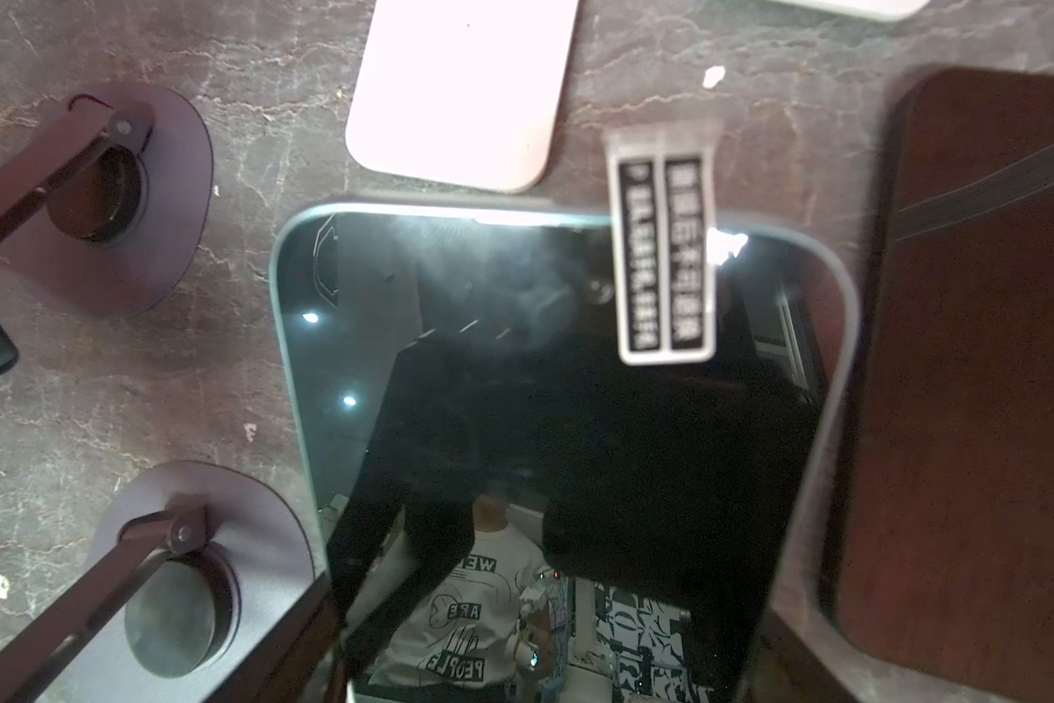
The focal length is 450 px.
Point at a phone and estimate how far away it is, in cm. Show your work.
Location: (463, 64)
Opposite edges: (369, 35), (564, 74)
Span in the image = sqrt((564 - 369)**2 + (74 - 35)**2) = 199 px
Physical span ~ 6.6 cm
Distance from the camera = focal length * physical span / span in the image = 450 * 6.6 / 199 = 14.9 cm
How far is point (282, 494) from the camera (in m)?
0.142
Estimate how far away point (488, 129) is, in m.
0.138
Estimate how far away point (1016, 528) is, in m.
0.110
